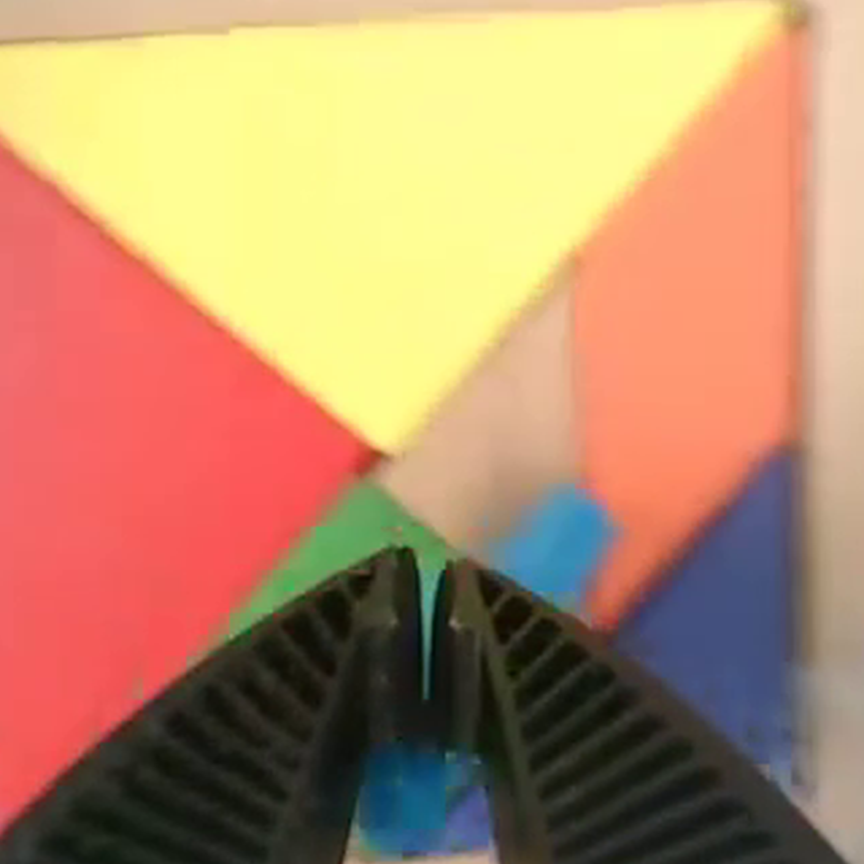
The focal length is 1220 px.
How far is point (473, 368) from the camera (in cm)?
15.0
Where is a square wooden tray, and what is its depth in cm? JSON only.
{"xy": [846, 290], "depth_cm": 15.3}
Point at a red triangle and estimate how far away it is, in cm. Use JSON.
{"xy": [87, 452], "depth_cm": 14.7}
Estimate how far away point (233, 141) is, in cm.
14.3
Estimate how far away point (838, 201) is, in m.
0.151
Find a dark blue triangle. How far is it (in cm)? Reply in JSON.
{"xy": [719, 614], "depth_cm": 16.0}
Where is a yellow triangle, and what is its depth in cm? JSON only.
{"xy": [357, 184], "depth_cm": 14.5}
